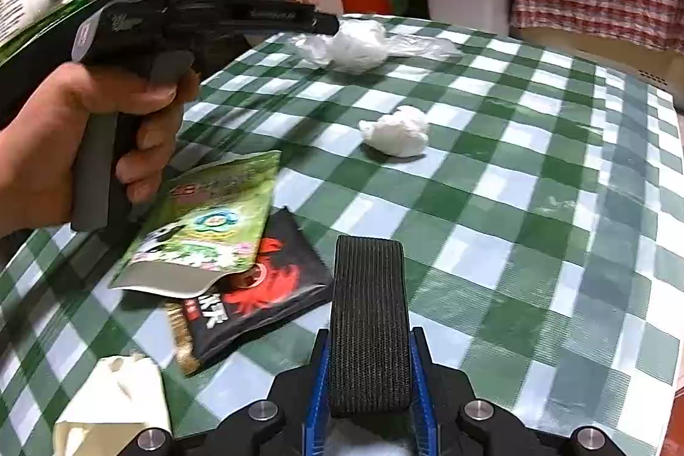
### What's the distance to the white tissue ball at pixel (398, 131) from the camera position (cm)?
about 22 cm

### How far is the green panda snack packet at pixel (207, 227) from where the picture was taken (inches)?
about 8 in

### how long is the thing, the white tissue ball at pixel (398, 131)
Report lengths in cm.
about 4 cm

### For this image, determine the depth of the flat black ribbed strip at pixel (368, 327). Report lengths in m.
about 0.12 m

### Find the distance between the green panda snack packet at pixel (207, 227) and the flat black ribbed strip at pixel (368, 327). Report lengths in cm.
about 12 cm

